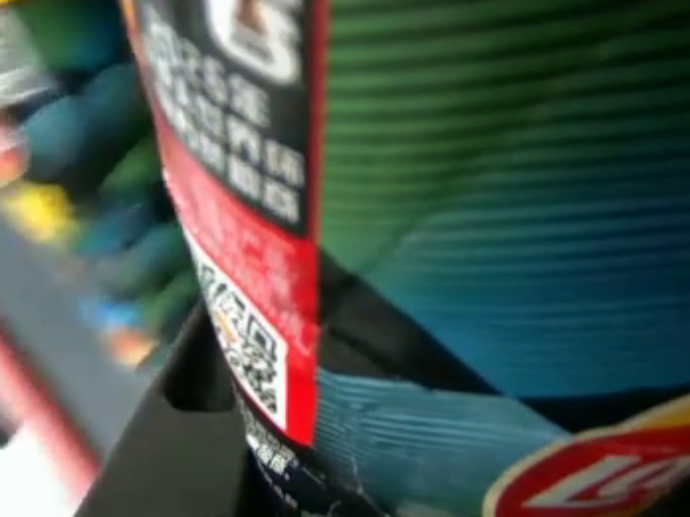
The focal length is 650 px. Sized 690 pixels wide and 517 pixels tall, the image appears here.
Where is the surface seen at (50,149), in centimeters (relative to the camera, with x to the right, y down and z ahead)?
(-10.7, -4.0, 23.7)

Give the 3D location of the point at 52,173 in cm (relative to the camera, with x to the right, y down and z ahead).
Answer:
(-10.9, -3.2, 24.3)

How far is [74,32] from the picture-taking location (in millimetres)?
217

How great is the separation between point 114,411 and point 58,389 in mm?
31

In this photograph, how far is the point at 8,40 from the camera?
20.6 cm

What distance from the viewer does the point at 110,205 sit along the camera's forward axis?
26.7cm

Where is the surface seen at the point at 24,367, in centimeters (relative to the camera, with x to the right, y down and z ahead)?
(-15.4, 5.3, 31.9)

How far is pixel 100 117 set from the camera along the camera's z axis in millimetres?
239

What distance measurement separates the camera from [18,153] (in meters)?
0.234

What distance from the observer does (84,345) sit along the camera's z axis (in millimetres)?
322

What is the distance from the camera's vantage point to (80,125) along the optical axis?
0.777ft

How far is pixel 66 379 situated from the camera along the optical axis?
0.313 m

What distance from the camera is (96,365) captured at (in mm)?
316

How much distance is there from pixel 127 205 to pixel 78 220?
0.066 ft
